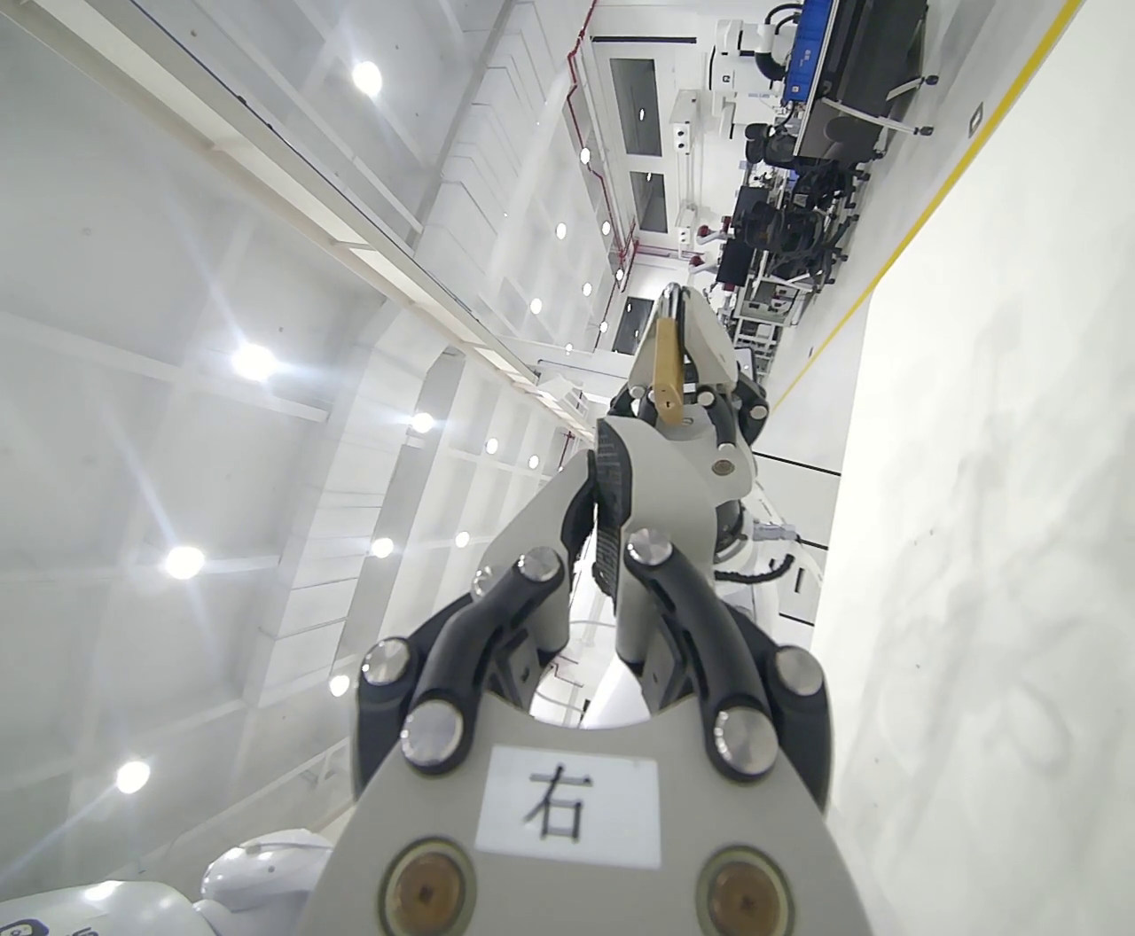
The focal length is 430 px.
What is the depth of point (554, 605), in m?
0.09
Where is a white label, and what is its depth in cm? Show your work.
Location: (550, 804)
Edge pixels: (483, 798), (659, 815)
Size in the image = √((659 − 483)² + (815 − 798)²) = 177 px
True size ≈ 2.2 cm
Distance = focal length × true size / size in the image = 430 × 2.2 / 177 = 5.3 cm
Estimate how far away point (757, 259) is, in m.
4.41
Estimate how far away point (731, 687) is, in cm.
6.3
